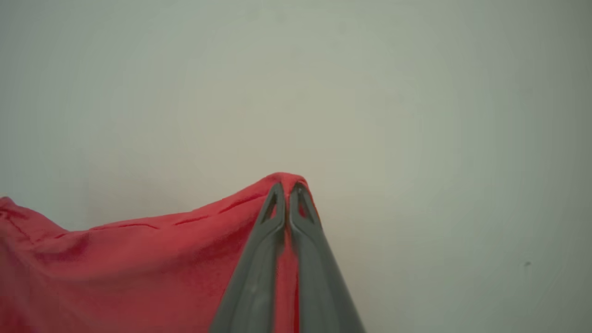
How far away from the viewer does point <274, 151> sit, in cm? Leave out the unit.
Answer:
27.6
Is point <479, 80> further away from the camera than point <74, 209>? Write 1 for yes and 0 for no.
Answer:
0
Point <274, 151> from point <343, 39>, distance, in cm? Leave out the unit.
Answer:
14.8
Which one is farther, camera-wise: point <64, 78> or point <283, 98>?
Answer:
point <64, 78>
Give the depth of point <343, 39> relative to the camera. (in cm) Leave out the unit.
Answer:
25.2
